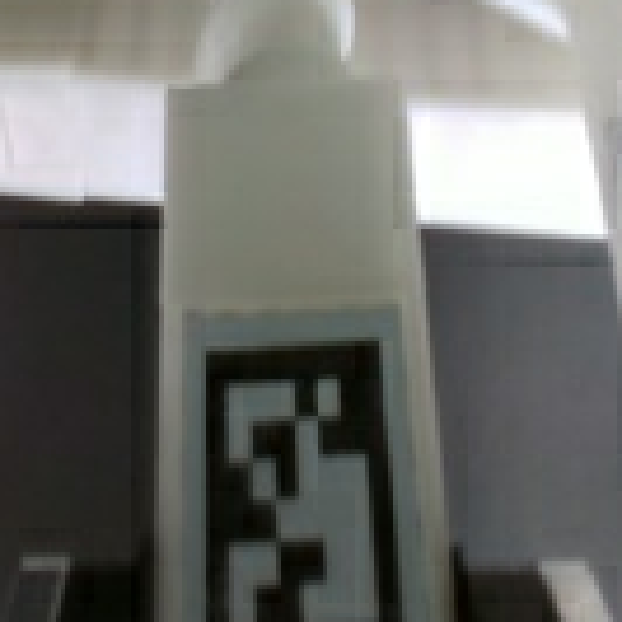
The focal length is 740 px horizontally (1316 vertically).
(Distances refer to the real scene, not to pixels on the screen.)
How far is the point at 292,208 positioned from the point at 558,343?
17.2cm

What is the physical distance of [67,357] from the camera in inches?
9.23

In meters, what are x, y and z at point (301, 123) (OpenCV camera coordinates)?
(-0.001, -0.012, 0.084)

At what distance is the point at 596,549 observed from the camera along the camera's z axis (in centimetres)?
28.9

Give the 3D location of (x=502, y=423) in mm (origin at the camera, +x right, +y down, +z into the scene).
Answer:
(63, 21, 253)

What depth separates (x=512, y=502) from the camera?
0.28 metres

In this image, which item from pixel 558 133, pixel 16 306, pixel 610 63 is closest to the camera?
pixel 610 63

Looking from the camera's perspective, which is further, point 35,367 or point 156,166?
point 35,367

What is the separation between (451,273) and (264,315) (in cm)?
14.8

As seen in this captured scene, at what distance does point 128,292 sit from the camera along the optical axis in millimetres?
221

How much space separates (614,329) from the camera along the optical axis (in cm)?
23.1

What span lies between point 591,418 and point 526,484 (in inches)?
1.11

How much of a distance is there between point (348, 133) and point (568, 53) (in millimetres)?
86

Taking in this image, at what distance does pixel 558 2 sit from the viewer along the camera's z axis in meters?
0.14

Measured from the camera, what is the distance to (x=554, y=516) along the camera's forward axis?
27.9 cm

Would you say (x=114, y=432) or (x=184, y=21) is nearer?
(x=184, y=21)

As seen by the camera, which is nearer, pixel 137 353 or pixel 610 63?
pixel 610 63

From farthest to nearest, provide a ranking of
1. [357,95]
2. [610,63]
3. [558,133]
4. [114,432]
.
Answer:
[114,432]
[558,133]
[610,63]
[357,95]

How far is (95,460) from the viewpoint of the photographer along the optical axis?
0.858 feet

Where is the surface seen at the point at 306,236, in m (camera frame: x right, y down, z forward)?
(-0.001, -0.005, 0.081)

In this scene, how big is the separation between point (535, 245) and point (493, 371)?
34 millimetres

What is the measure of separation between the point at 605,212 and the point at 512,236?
0.274ft

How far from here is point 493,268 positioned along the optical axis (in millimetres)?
219
